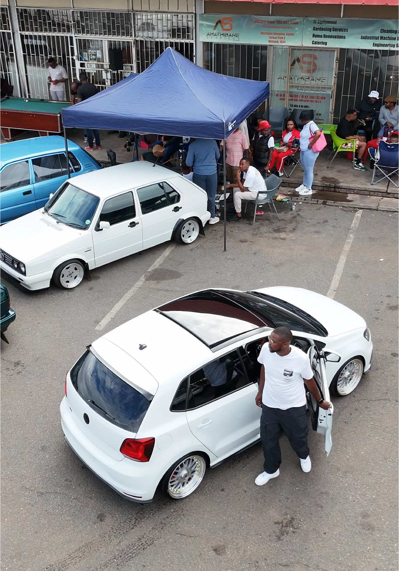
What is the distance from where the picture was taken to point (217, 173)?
1095cm

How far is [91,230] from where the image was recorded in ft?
28.6

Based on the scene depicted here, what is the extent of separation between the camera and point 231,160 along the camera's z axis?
11578 mm

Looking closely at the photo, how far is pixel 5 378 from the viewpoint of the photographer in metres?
6.85

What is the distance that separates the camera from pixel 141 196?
30.1 feet

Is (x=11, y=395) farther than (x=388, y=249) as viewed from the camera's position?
No

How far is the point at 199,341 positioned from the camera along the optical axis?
5160 millimetres

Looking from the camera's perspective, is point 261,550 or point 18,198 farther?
point 18,198

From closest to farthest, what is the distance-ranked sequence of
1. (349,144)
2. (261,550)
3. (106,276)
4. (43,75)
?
(261,550)
(106,276)
(349,144)
(43,75)

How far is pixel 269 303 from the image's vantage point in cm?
628

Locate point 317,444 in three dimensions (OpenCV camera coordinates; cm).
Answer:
(122, 166, 575)

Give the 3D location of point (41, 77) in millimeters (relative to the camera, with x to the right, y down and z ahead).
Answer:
(-4841, -6397, 17000)

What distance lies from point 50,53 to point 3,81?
5.89 feet

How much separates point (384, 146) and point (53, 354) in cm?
819

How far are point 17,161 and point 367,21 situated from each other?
26.9 ft

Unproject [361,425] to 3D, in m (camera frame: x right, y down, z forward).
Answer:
(1.74, 1.50, 5.95)

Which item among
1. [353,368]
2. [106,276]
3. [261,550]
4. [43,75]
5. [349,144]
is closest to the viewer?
[261,550]

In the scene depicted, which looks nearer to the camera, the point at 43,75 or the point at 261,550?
the point at 261,550

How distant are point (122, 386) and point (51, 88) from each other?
14.1 metres

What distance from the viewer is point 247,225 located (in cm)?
1099

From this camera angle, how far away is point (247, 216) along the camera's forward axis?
11398mm

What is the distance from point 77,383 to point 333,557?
8.92 feet

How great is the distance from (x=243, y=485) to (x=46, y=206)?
238 inches
